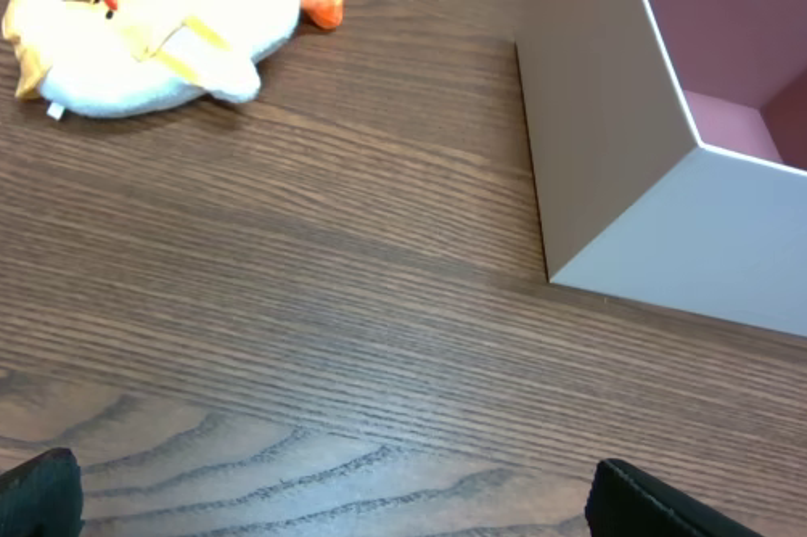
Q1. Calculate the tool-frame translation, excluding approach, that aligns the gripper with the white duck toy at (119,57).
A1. Left 9.0 cm; up 6.5 cm

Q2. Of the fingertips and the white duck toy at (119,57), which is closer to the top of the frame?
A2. The white duck toy at (119,57)

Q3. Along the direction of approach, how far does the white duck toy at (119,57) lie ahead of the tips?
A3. 16.3 cm

